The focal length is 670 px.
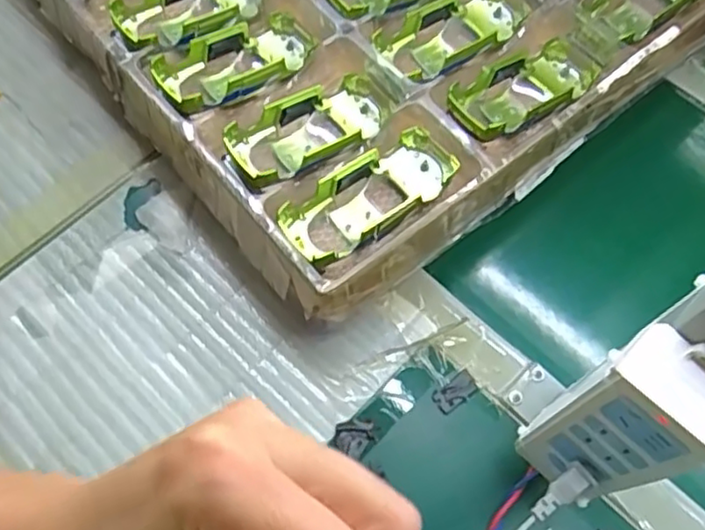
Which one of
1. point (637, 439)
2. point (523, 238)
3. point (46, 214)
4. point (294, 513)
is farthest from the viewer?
point (523, 238)

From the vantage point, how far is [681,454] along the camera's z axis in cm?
28.0

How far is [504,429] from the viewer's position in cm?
48.6

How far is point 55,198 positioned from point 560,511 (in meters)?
0.463

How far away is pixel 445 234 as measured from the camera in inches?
18.74

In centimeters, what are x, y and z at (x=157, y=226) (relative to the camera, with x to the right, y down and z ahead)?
(-16.0, -3.1, 55.1)

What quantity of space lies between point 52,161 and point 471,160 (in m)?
0.352

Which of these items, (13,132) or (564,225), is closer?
(13,132)

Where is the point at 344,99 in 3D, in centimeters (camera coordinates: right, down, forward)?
(-0.7, -13.1, 53.2)

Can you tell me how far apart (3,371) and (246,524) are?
17.54 inches

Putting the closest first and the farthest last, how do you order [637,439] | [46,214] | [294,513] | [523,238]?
[294,513], [637,439], [46,214], [523,238]

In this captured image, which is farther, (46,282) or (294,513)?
(46,282)

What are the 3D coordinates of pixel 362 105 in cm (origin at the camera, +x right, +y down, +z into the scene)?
(0.8, -12.5, 52.7)

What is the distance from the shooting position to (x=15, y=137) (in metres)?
0.590

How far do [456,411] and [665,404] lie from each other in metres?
0.236

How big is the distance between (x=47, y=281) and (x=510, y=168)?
1.213 feet

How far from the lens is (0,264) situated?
544 mm

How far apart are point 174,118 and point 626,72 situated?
335mm

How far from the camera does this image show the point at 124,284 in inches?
20.89

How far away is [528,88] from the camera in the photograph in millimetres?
542

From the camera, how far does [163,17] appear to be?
1.852 ft

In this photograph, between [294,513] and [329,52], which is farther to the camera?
[329,52]

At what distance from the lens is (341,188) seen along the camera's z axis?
0.489 m
